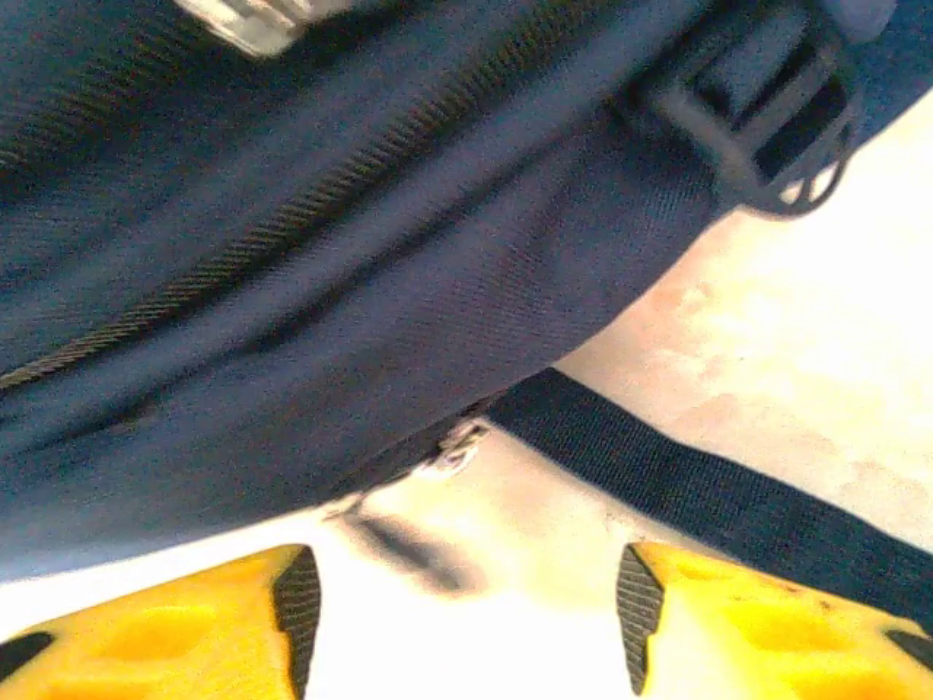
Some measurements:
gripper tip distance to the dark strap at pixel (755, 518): 9.1 cm
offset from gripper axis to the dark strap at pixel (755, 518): 7.4 cm to the right and 2.9 cm down
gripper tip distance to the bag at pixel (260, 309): 5.3 cm
